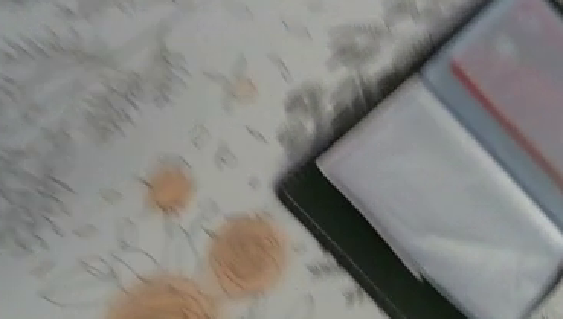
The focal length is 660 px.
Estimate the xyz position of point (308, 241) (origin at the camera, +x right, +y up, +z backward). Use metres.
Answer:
(0.011, -0.032, -0.252)

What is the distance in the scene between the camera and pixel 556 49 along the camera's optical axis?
27.7 centimetres

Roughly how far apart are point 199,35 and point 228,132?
40 millimetres

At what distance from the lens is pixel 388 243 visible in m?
0.238

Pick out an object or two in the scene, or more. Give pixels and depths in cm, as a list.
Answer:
- red credit card [553,109]: 26.9 cm
- holder [377,269]: 25.0 cm

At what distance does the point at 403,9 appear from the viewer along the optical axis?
283mm

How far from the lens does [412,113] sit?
25.9cm

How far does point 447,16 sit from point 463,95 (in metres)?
0.043

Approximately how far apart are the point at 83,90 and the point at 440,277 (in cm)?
14.9

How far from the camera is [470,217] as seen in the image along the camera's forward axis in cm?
24.9

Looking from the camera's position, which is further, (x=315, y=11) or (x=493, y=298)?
(x=315, y=11)

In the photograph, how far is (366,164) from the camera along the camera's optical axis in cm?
24.6

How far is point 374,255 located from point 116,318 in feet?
0.319

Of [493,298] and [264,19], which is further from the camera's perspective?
[264,19]

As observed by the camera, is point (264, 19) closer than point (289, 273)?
No

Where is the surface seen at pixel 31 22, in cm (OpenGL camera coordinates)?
(-9.3, 5.1, -25.3)

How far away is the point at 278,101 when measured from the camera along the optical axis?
0.263 metres

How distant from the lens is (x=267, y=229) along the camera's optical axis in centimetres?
25.0
